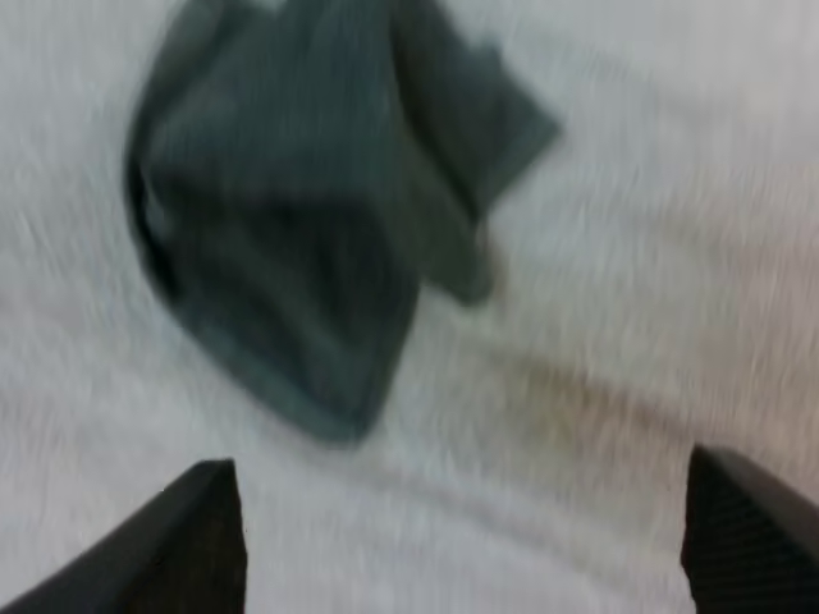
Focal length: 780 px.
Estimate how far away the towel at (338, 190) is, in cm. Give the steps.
True span ~ 15.1 cm
Endpoints: (165, 41), (467, 302)
Span in pixels = sqrt((467 - 165)**2 + (302 - 41)**2) = 399 px
Depth = focal length * true span / span in pixels = 780 * 15.1 / 399 = 29.5 cm
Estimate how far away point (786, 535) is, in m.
0.08
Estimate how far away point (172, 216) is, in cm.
28.7
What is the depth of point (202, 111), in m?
0.29
